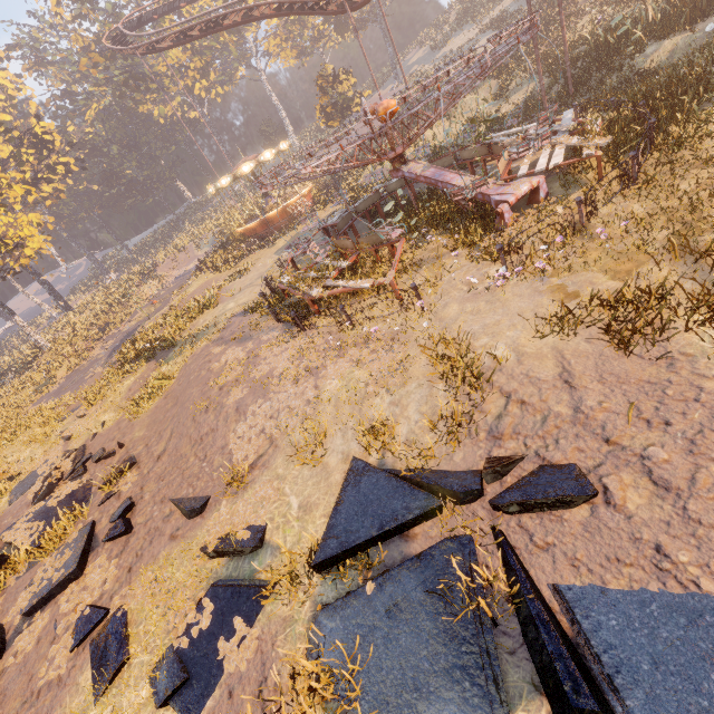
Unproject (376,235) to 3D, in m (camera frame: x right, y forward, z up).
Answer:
(0.63, 11.53, 3.91)

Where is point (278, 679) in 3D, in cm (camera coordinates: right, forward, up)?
(-91, 414, -375)

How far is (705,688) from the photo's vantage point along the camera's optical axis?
9.16 feet

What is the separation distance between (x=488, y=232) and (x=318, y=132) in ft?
207

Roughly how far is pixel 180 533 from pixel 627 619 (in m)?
7.18

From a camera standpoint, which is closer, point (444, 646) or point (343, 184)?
point (444, 646)

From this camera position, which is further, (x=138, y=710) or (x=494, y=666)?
(x=138, y=710)

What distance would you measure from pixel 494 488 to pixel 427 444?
4.27 feet

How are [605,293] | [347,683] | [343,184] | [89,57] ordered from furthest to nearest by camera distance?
[89,57], [343,184], [605,293], [347,683]

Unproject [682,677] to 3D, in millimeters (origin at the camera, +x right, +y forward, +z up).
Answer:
(2630, 2887, -2594)

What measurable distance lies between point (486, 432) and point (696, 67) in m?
13.3

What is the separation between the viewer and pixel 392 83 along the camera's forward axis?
52.9 meters

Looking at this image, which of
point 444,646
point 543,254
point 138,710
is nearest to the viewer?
point 444,646

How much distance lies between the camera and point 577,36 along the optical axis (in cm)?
2294

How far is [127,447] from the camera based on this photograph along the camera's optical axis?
11.2 m

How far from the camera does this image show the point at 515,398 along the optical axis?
5.51 meters

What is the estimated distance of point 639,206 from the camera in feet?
25.2

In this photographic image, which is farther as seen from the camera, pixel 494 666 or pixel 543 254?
pixel 543 254

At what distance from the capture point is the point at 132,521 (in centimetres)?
814

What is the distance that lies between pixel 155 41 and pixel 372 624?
43.9 m

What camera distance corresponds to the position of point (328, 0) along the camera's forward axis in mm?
22766

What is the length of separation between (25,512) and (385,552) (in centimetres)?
1275

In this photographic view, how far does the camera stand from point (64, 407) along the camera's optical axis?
57.3 feet
